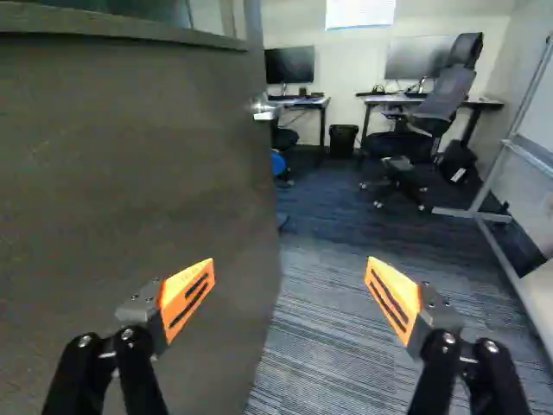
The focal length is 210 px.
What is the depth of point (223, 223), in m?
0.51
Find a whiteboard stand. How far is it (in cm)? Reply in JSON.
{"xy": [482, 194], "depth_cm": 149.4}
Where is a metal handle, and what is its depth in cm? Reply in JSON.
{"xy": [265, 109], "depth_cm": 65.2}
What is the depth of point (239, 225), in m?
0.60
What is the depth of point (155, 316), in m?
0.12
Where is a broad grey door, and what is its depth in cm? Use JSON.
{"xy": [138, 164], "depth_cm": 27.3}
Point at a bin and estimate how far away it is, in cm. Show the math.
Pixel: (342, 138)
Opposite edges: (343, 124), (343, 158)
Size in the image = 158 − 124 = 34 px
Physical size ≈ 43.0 cm
Depth = focal length × physical size ÷ size in the image = 210 × 43.0 ÷ 34 = 265.6 cm
